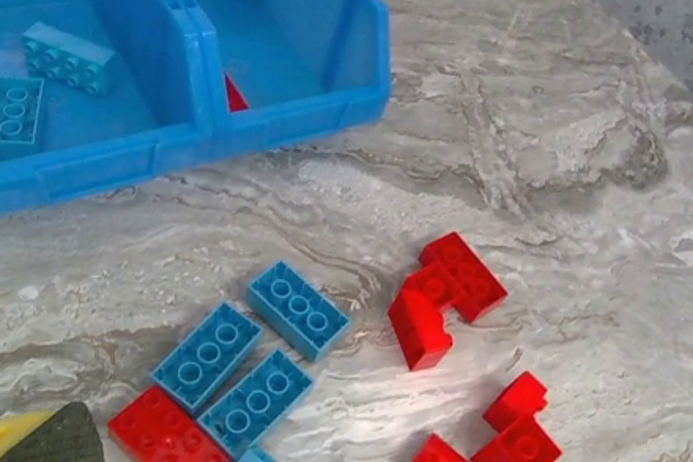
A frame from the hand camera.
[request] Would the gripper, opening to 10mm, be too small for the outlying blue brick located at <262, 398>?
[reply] Yes.
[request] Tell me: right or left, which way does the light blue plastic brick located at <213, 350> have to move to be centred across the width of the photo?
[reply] Right.
